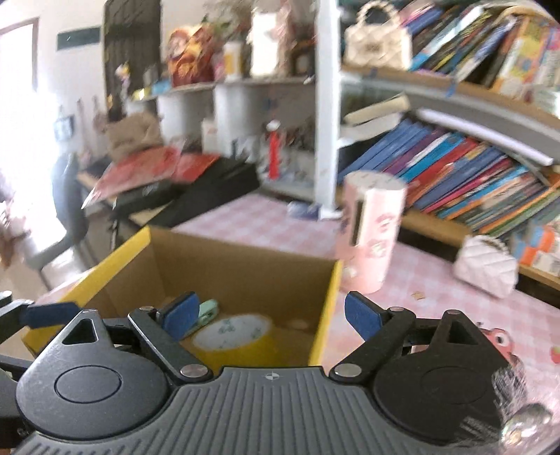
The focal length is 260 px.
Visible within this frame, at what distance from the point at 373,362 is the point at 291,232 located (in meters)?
0.458

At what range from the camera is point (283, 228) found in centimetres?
52.6

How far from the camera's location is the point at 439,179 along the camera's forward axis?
0.447m

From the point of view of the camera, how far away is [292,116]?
83.9 centimetres

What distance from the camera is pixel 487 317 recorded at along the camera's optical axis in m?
0.286

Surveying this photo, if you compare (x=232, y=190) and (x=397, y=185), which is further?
(x=232, y=190)

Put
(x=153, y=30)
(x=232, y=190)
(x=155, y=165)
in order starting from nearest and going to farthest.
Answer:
(x=232, y=190) → (x=155, y=165) → (x=153, y=30)

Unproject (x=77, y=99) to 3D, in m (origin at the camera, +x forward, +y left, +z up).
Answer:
(1.642, 1.746, 1.203)

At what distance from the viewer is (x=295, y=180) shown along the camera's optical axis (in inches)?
28.93

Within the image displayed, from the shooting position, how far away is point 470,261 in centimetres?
33.3

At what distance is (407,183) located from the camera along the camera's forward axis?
49.8cm

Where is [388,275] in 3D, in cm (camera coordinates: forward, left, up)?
(39.4, -19.2, -7.0)

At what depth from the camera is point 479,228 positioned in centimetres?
41.9

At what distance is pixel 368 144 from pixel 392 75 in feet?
0.616

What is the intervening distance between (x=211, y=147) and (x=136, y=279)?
67.5 centimetres

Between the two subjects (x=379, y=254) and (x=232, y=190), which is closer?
(x=379, y=254)

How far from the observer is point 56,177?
1084 millimetres

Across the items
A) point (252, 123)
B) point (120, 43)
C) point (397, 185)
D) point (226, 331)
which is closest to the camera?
point (226, 331)

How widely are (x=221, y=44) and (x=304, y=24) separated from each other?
14.19 inches

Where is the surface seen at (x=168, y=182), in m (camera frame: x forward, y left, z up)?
(0.611, 0.255, 0.126)

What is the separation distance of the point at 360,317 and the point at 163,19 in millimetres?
1667

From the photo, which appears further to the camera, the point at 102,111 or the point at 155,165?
the point at 102,111

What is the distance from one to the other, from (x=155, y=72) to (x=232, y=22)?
1.254 ft
